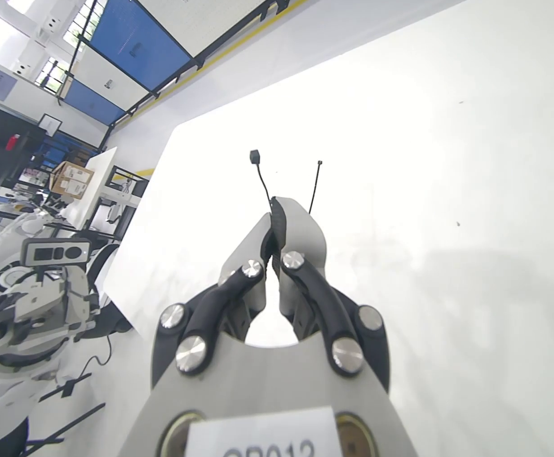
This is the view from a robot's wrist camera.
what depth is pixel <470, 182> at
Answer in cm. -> About 17.8 cm.
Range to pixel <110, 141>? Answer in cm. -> About 364.1 cm.
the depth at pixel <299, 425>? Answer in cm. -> About 4.9 cm.
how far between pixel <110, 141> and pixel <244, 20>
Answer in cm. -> About 335.4 cm.
